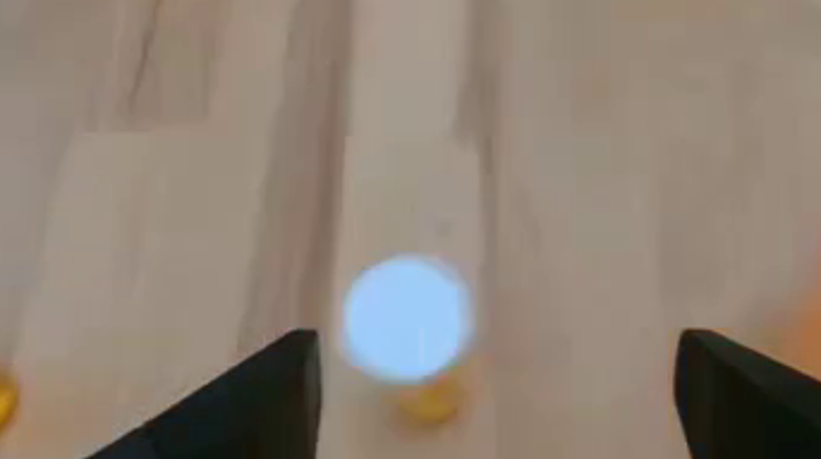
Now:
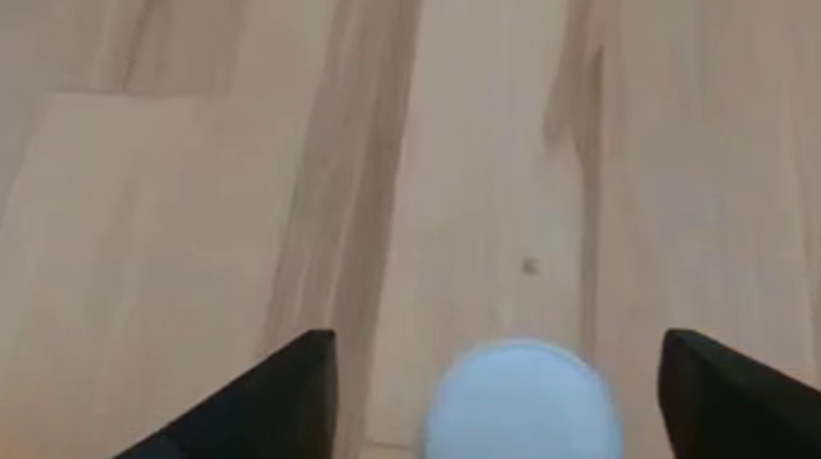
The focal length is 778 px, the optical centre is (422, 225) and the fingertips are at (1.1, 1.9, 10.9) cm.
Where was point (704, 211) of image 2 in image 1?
[576, 186]
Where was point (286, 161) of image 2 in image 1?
[256, 172]
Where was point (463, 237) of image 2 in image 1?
[394, 215]
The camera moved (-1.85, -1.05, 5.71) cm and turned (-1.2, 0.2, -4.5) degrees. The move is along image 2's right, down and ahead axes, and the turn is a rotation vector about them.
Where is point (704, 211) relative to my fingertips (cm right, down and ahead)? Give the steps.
Same point in image 1: (576, 186)
Lens distortion: small
With the camera's turn undone = (576, 186) rotated by (1.2, -0.2, 4.5) degrees = (577, 182)
Parallax in x = 577 − 704 = -127 px
Pixels from centre = 577 − 422 = 155 px
Depth = (focal length × move right − pixels from centre × move ahead) ÷ parallax = (778 × (-1.85) − 155 × 5.71) ÷ (-127) = (-1439.3 − 885.05) ÷ (-127) = -2324.35 ÷ (-127) = 18.3 cm
Right of the camera = (x − centre x) × depth ÷ focal length = (704 − 422) × 18.3 ÷ 778 = 6.6 cm
Down from the camera = (y − centre y) × depth ÷ focal length = (211 − 225) × 18.3 ÷ 778 = -0.3 cm
Offset = (right, down, depth) − fingertips = (6.6, -0.3, 18.3) − (1.1, 1.9, 10.9) = (5.5, -2.2, 7.4) cm
Between the fingers? no
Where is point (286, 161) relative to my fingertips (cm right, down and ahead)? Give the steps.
Same point in image 1: (256, 172)
Lens distortion: small
With the camera's turn undone = (256, 172) rotated by (1.2, -0.2, 4.5) degrees = (258, 143)
Parallax in x = 258 − 286 = -28 px
Pixels from centre = 258 − 422 = -164 px
Depth = (focal length × move right − pixels from centre × move ahead) ÷ parallax = (778 × (-1.85) − (-164) × 5.71) ÷ (-28) = (-1439.3 − (-936.44)) ÷ (-28) = -502.86 ÷ (-28) = 18.0 cm
Right of the camera = (x − centre x) × depth ÷ focal length = (286 − 422) × 18.0 ÷ 778 = -3.1 cm
Down from the camera = (y − centre y) × depth ÷ focal length = (161 − 225) × 18.0 ÷ 778 = -1.5 cm
Offset = (right, down, depth) − fingertips = (-3.1, -1.5, 18.0) − (1.1, 1.9, 10.9) = (-4.2, -3.4, 7.1) cm
Between the fingers? no
